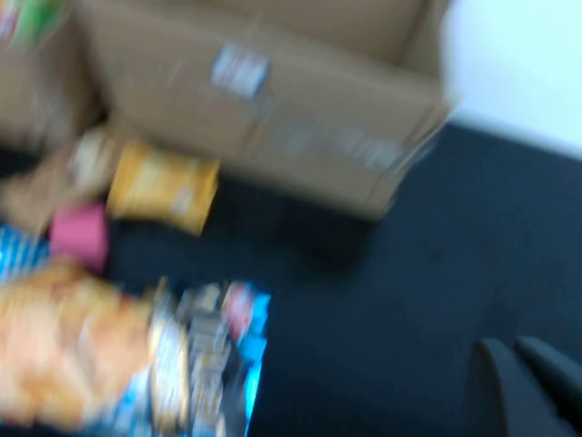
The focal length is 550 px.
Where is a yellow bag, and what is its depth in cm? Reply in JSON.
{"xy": [162, 186], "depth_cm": 49.7}
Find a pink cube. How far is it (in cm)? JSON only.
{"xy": [79, 236], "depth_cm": 45.2}
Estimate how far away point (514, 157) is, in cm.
59.9
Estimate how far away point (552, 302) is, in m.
0.504
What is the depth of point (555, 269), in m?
0.526
